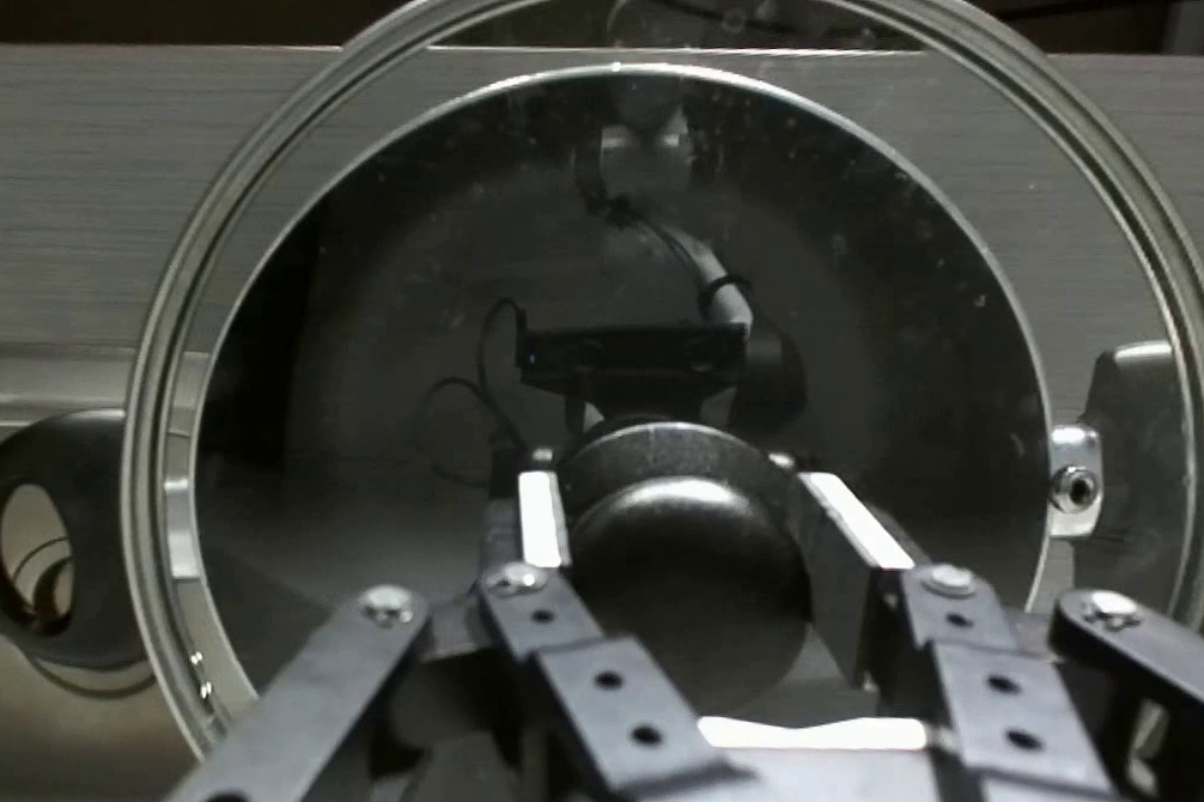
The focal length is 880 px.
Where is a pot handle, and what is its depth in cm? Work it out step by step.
Location: (61, 453)
Endpoints: (34, 424), (55, 663)
Span in the image = sqrt((55 - 34)^2 + (663 - 424)^2) = 240 px
Real span: about 7.7 cm
Distance = focal length * real span / span in the image = 880 * 7.7 / 240 = 28.2 cm
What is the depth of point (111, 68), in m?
0.330
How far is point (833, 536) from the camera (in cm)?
15.0
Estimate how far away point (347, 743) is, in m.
0.093
